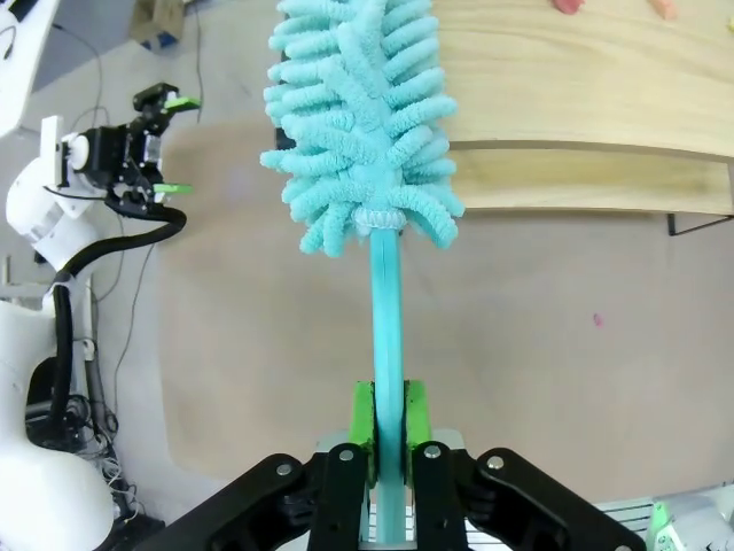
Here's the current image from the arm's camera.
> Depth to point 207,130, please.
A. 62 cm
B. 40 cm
A
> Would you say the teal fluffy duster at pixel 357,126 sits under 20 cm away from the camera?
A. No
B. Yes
B
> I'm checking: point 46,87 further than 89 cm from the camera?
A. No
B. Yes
B
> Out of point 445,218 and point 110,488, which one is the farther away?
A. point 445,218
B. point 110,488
B
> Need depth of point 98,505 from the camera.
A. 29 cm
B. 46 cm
A
